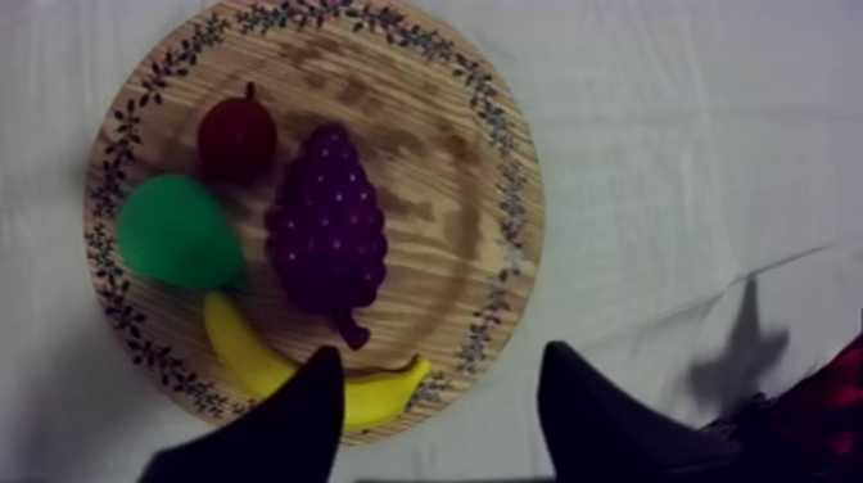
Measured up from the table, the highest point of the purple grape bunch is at 2 inches.
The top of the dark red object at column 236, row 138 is 2 inches above the table.
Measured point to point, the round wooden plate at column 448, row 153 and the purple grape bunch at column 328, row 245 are 5 inches apart.
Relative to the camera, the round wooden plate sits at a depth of 14 inches.
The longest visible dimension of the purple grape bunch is 5 inches.
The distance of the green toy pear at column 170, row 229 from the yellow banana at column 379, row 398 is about 7 inches.
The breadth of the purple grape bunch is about 3 inches.
